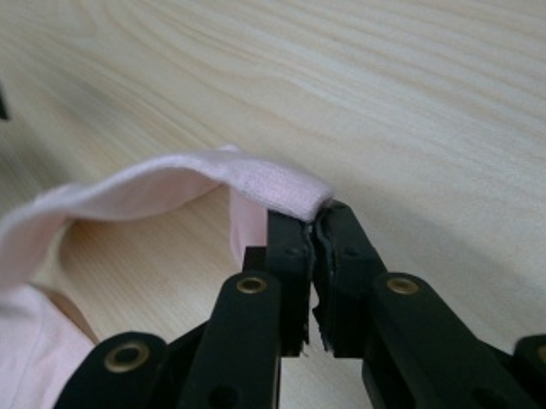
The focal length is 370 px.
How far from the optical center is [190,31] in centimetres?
20.9

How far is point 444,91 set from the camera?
14.6 centimetres

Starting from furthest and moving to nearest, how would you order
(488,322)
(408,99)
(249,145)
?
1. (249,145)
2. (408,99)
3. (488,322)

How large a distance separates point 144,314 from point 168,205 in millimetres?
50

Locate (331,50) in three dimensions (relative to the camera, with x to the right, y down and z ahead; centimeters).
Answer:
(2.7, -7.1, 17.1)

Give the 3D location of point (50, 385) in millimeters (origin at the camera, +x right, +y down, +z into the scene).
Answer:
(-99, 81, 164)

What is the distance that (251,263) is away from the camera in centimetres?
8.4

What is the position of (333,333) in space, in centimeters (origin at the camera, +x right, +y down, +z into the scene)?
(1.3, 2.7, 7.7)

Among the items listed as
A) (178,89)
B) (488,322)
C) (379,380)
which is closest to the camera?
(379,380)

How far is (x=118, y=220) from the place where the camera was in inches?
6.87

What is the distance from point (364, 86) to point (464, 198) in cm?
6.4

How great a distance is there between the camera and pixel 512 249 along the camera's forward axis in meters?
0.122

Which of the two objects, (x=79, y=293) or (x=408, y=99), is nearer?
(x=408, y=99)

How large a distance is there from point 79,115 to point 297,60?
138 mm

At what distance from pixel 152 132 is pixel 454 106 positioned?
0.144 meters

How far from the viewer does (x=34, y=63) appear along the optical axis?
10.16 inches

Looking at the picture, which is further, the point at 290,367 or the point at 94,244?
the point at 94,244

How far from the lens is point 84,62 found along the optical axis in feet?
0.778

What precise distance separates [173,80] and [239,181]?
0.130 meters

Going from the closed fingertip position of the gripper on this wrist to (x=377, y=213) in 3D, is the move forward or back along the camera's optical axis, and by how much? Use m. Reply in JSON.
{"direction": "forward", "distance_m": 0.029}

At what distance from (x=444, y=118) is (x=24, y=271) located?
21.0cm

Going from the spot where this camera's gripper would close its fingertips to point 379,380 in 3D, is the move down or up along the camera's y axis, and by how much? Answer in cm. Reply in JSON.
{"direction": "down", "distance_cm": 2.6}

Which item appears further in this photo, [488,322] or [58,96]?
[58,96]

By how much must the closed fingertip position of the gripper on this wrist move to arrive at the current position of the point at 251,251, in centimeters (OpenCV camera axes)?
(-1.4, 0.5, -2.4)

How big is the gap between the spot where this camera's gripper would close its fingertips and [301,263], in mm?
36

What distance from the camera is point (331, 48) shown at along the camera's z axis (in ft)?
0.563

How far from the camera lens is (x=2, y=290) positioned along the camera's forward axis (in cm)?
18.7
